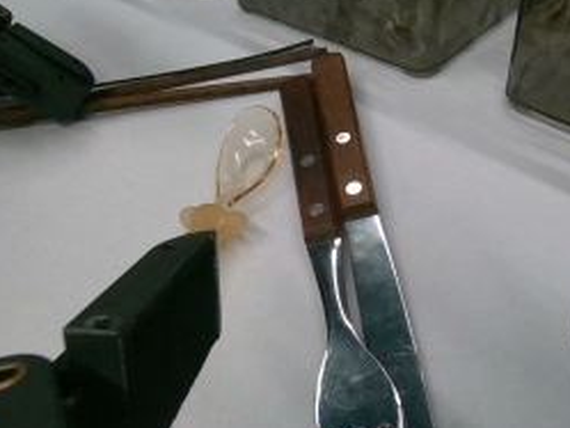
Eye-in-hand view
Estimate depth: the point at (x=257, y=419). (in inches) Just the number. 5.5
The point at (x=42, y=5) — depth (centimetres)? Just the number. 38.2
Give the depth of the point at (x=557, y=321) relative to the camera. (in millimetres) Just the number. 137
